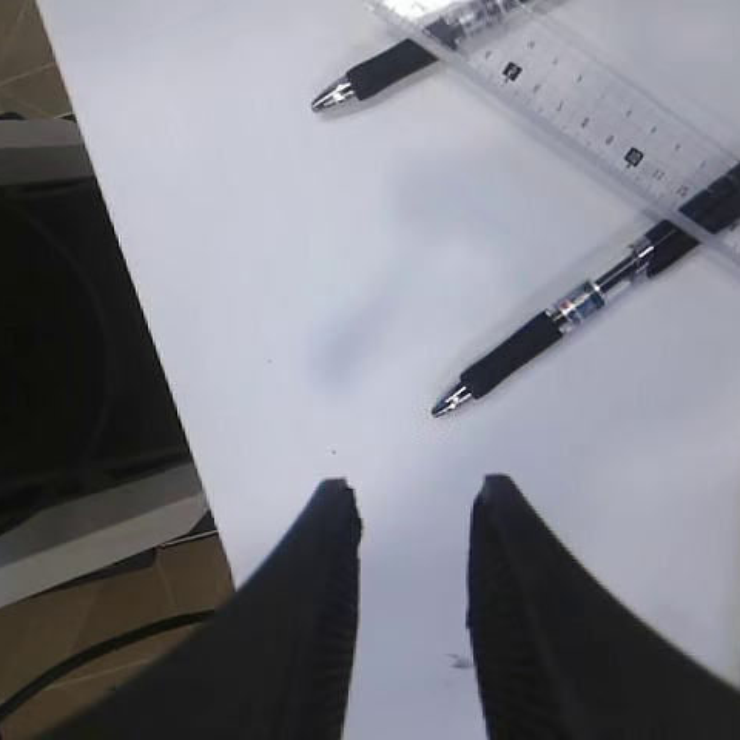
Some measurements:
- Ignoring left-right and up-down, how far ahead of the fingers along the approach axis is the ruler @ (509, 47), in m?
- About 0.177 metres.
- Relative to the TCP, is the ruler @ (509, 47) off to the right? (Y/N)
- Y.
